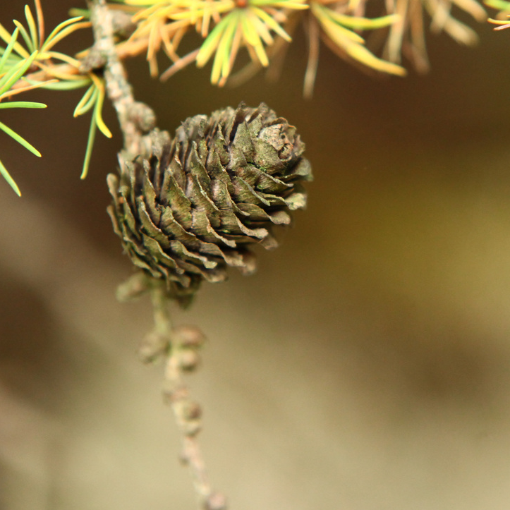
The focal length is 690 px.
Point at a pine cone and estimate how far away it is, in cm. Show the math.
Position in the image: (208, 195)
Edges: (128, 255), (295, 129)
Size in pixels = sqrt((295 - 128)^2 + (255 - 129)^2) = 209 px
Actual size: about 3.0 cm
Distance from the camera = focal length * actual size / size in pixels = 690 * 3.0 / 209 = 9.9 cm
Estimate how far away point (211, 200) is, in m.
0.097
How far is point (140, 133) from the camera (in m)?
0.105
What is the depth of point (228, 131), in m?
0.096
